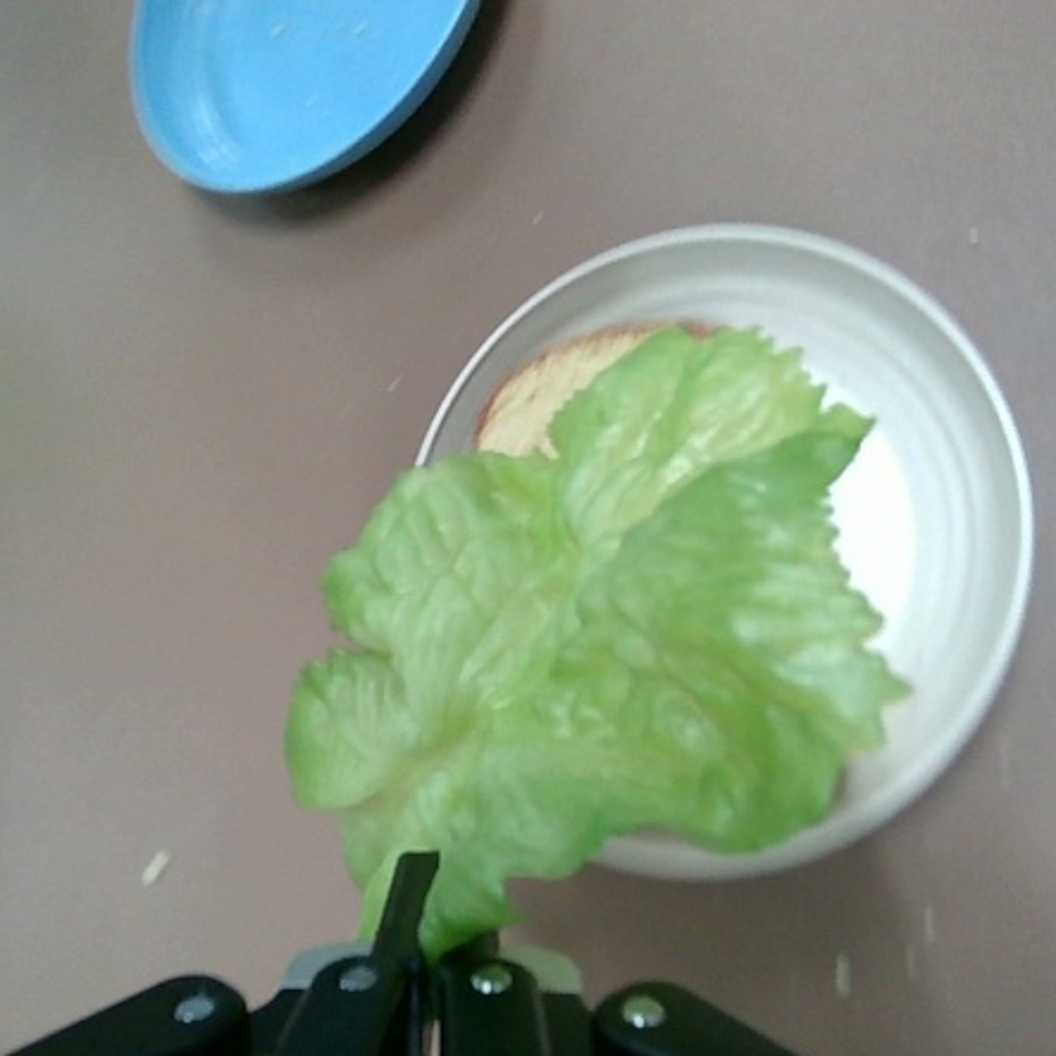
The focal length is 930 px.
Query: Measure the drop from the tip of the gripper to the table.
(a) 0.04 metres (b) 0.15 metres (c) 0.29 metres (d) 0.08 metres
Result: (b)
